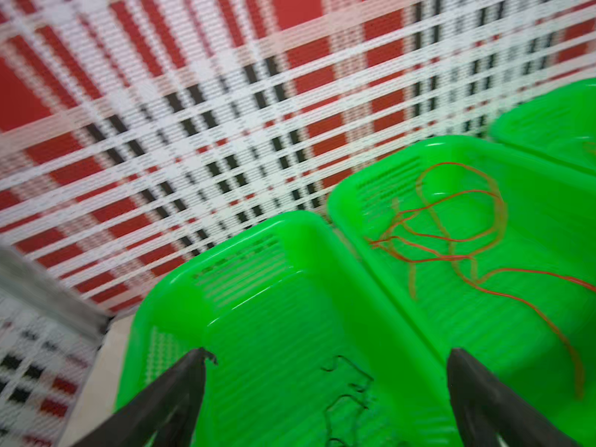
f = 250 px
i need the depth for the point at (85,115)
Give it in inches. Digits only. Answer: 14
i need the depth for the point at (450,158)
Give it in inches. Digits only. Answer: 16
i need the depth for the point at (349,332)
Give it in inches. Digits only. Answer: 12
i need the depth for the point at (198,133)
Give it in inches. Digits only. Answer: 15
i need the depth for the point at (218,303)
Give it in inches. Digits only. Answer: 16
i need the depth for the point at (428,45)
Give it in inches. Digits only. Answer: 15
